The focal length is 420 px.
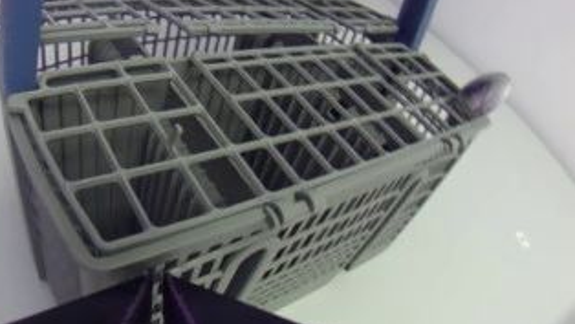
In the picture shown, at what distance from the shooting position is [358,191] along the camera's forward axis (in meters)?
0.138

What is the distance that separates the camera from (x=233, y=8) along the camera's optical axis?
20.0 cm

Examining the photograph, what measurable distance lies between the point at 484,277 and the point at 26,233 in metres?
0.333

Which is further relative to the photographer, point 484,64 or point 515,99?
point 484,64

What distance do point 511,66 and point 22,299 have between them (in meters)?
0.715

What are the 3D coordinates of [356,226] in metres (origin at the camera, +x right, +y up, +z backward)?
(0.030, -0.026, -0.174)

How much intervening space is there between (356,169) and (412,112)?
0.068 m

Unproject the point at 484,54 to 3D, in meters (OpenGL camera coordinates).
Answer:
(0.354, 0.181, -0.655)

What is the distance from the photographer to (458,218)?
34.7cm

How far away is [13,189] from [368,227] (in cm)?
20.4

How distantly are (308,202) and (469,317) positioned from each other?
22.1cm

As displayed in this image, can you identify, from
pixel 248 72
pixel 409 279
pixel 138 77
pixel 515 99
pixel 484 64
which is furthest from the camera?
pixel 484 64

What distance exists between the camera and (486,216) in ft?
1.201

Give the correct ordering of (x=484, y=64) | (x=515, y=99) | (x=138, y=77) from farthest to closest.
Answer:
1. (x=484, y=64)
2. (x=515, y=99)
3. (x=138, y=77)

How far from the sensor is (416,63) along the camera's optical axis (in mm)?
225

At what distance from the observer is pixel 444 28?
71.7 centimetres

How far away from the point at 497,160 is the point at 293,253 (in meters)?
0.400

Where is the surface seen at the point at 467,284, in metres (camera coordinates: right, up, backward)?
(0.146, -0.090, -0.294)

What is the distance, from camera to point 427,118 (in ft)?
0.629

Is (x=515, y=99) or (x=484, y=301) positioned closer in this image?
(x=484, y=301)

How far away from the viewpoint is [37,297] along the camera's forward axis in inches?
6.88

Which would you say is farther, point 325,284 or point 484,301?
point 484,301

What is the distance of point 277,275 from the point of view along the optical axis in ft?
0.515
